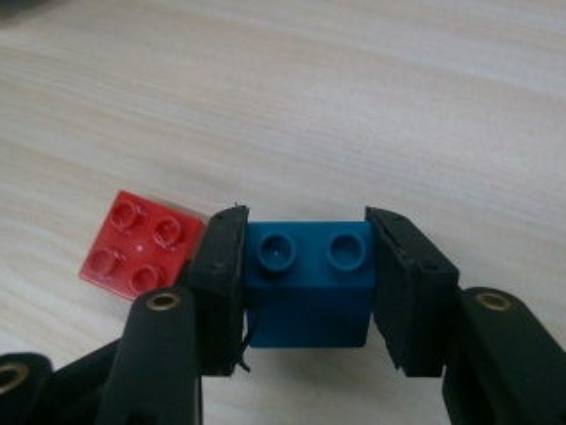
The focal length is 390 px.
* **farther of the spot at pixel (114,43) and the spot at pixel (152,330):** the spot at pixel (114,43)
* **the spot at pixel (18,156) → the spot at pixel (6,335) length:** 72 mm
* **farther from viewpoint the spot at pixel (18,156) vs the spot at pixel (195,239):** the spot at pixel (18,156)
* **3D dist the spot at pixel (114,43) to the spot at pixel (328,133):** 105 mm
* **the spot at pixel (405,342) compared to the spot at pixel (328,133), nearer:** the spot at pixel (405,342)
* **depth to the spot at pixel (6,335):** 139 mm
